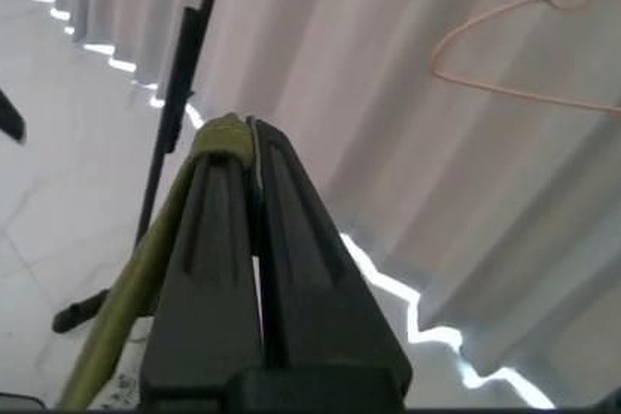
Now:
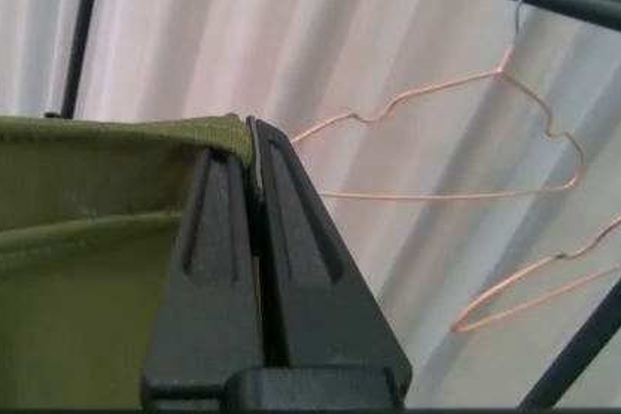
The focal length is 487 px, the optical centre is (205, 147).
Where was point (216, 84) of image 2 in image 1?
out of view
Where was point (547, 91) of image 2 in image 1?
out of view
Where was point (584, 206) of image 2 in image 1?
out of view
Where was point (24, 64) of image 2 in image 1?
out of view
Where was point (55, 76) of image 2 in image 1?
out of view
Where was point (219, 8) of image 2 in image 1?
out of view
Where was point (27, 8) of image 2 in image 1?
out of view
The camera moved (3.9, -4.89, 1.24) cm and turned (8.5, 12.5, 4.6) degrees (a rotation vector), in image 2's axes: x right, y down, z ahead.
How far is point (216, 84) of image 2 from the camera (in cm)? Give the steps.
Match in image 1: out of view, so can't triangulate
Depth by eye ≈ 135.0 cm
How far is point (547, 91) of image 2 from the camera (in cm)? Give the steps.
Match in image 1: out of view, so can't triangulate
Depth by eye ≈ 93.3 cm
